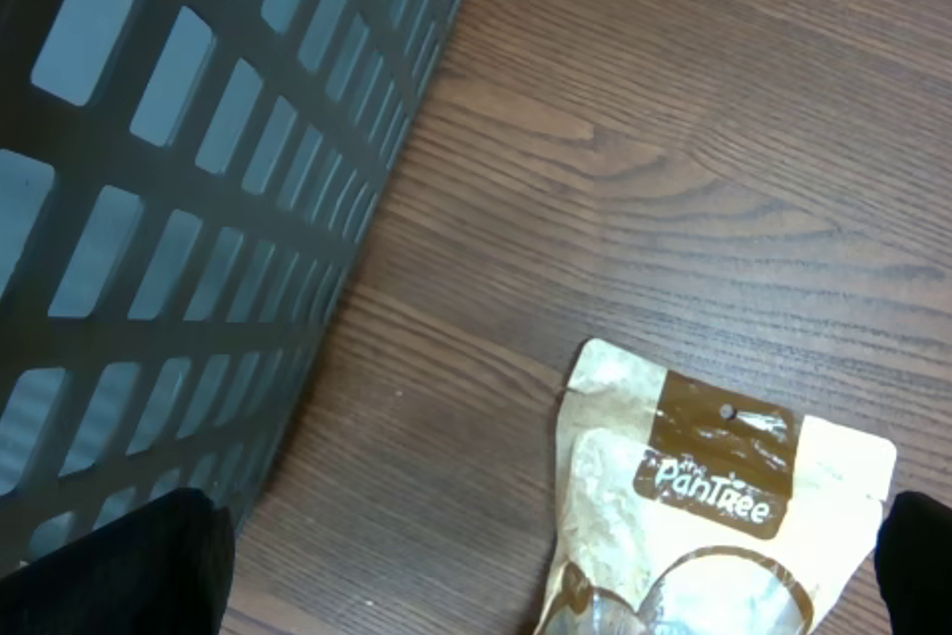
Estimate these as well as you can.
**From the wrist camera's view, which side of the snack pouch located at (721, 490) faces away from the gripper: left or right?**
right

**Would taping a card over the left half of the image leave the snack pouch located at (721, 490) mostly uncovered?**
yes

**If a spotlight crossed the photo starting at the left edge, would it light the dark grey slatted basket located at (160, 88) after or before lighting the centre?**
before

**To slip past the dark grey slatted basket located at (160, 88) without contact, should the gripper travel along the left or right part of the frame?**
right

